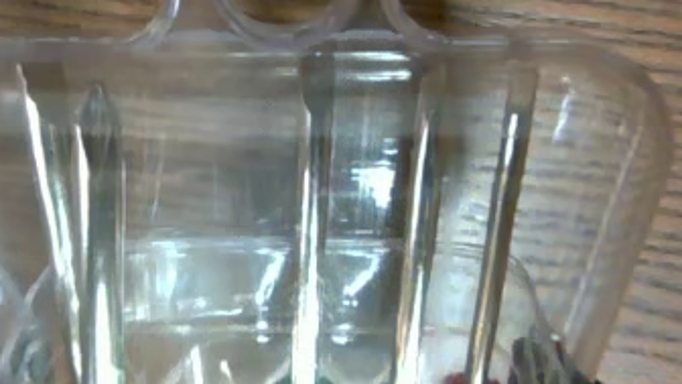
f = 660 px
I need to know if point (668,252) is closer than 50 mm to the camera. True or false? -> False
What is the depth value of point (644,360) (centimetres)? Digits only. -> 14.3
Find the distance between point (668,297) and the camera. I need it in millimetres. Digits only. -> 133
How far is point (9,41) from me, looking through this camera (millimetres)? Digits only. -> 89
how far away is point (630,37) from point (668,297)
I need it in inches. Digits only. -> 2.2
